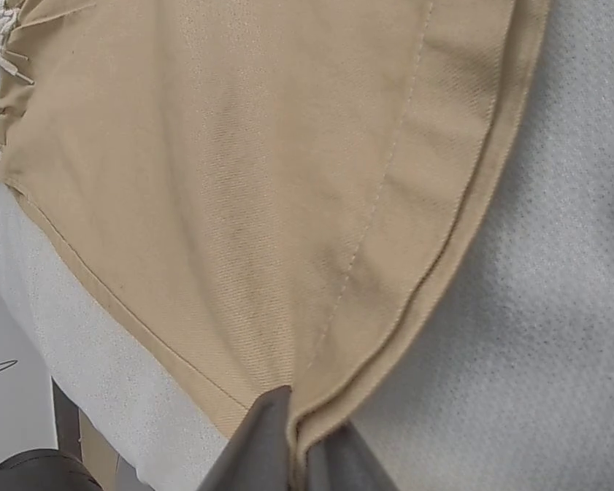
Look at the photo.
Tell me the distance from the viewpoint to the spot at pixel [463, 426]. [cm] Digits only. 7.7
Tell me the distance from the viewpoint to the spot at pixel [33, 388]. [cm] Digits only. 104.6
Tell me the distance from the viewpoint to the spot at pixel [474, 412]. [cm] Digits only. 7.6
Tell me the distance from the viewpoint to the spot at pixel [522, 314]. [cm] Digits only. 6.9
Tell me the distance from the viewpoint to the spot at pixel [50, 384]. [cm] Digits only. 109.1
Tell me the distance from the viewpoint to the spot at pixel [291, 81]. [cm] Digits only. 10.1
I need to know if the spot at pixel [17, 365] is closer than 64 centimeters to the camera. True or false? false
How far is it from the spot at pixel [474, 412] over to the spot at pixel [522, 314], in cm? Digits only. 2.4
